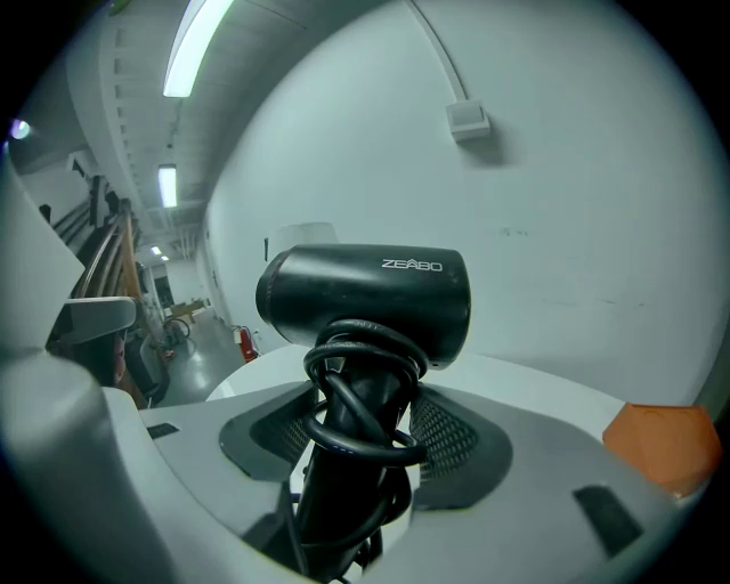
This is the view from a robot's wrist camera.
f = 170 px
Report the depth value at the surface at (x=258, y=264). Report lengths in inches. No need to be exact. 42 in
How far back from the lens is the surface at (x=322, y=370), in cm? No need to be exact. 9 cm
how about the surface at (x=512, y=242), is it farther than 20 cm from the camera Yes
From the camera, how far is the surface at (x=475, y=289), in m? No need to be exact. 0.38 m
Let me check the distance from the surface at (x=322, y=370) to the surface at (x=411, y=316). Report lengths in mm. 55 mm
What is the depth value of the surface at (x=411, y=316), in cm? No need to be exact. 9 cm
